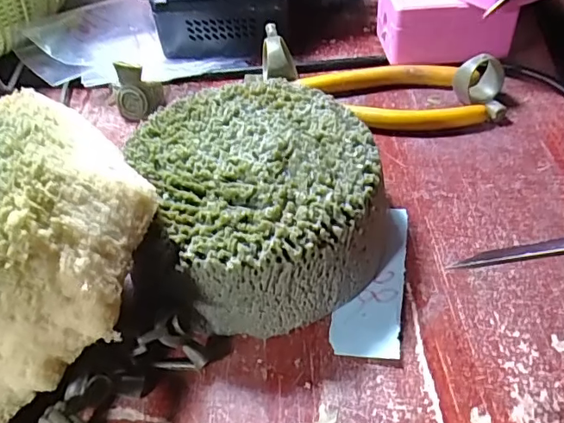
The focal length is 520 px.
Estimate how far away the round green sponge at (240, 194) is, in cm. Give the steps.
Endpoints: (225, 83), (315, 321)
Actual span ≈ 10.3 cm
Span in the image = sqrt((315 - 225)^2 + (321 - 83)^2) = 254 px
Depth = focal length * actual span / span in the image = 520 * 10.3 / 254 = 21.1 cm
